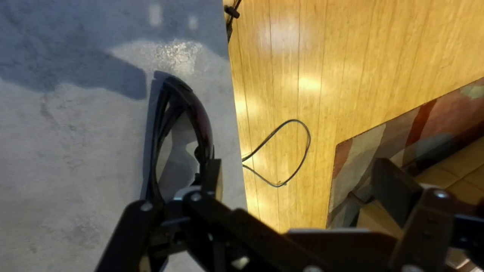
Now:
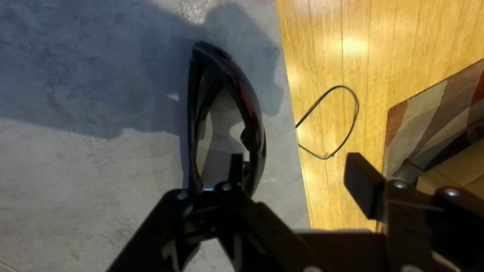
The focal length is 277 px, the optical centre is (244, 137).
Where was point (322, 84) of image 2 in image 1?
[278, 116]
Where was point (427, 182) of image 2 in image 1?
[366, 214]
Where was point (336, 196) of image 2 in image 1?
[286, 223]
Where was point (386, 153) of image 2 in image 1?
[333, 185]
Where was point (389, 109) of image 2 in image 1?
[337, 145]
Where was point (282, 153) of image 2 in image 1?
[228, 170]
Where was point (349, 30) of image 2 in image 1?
[305, 72]
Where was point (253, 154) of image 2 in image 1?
[202, 166]
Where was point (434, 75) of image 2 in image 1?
[375, 118]
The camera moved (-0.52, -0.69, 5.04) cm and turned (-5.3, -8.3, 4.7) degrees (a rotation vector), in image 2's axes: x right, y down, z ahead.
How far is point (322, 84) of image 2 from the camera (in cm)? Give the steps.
In image 1: (278, 116)
Lens distortion: small
Without the rotation = (278, 116) rotated by (5.3, 8.3, -4.7) degrees = (317, 84)
Parallax in x = 317 − 322 = -5 px, too small to triangulate
Depth ≈ 127.8 cm
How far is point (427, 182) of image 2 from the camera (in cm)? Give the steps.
In image 1: (366, 214)
Lens distortion: small
Without the rotation = (366, 214) rotated by (5.3, 8.3, -4.7) degrees = (420, 180)
Parallax in x = 420 − 427 = -7 px, too small to triangulate
Depth ≈ 186.3 cm
